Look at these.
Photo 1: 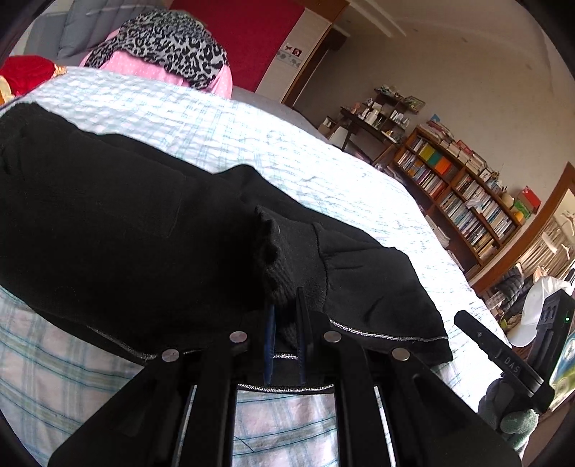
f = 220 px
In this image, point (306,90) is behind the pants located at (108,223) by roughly four hundred forty-eight centimetres.
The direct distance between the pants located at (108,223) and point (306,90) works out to five hundred seventy-eight centimetres.
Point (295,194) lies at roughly thirty-six centimetres from the camera.
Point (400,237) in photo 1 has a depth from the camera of forty-eight centimetres.
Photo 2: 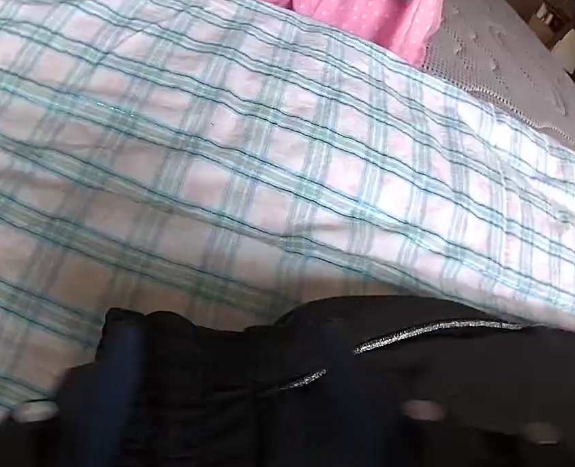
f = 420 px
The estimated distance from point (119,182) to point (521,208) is twenty-seven centimetres.
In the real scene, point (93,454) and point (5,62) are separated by twenty-one centimetres, point to point.
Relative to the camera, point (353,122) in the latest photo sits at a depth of twenty-five centimetres.
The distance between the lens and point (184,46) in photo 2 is twenty-three centimetres.
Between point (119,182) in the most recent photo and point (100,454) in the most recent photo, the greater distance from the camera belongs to point (119,182) in the most recent photo.
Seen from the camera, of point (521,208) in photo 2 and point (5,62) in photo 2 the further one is point (521,208) in photo 2.
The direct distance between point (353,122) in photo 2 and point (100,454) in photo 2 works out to twenty-three centimetres.
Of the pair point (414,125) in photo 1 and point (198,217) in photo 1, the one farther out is point (414,125) in photo 1.
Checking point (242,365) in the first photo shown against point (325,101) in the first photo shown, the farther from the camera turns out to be point (325,101) in the first photo shown.
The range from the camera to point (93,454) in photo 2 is seven centimetres.
